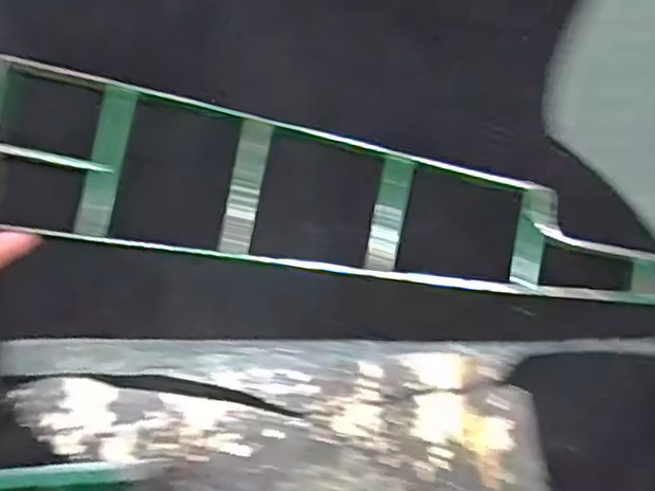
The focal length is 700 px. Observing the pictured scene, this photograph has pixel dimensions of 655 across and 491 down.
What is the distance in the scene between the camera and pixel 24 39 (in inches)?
18.61

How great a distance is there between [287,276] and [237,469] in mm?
132

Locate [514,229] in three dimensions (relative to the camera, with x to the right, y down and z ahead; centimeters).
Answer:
(11.4, -1.0, 42.3)

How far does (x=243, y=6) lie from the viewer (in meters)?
0.471

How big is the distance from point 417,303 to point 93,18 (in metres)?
0.282

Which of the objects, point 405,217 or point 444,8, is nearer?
point 405,217

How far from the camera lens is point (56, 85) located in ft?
1.414

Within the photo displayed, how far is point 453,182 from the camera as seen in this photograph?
0.425 metres

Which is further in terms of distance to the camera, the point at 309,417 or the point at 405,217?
the point at 309,417

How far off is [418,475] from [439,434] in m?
0.030

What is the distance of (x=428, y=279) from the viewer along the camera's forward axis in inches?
16.69

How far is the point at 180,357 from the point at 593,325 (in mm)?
271

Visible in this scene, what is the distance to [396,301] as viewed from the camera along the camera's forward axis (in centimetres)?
46.7

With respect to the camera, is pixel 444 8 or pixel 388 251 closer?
pixel 388 251

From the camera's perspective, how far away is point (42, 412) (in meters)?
0.479

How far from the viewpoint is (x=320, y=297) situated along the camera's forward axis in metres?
0.468

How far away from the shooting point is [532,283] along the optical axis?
1.381 ft

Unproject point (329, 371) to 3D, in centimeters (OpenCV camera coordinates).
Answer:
(0.2, 8.5, 47.3)

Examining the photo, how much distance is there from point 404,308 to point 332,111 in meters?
0.142

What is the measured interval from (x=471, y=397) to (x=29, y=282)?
0.295 meters

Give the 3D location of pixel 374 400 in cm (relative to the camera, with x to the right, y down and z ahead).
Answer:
(3.1, 10.4, 46.9)
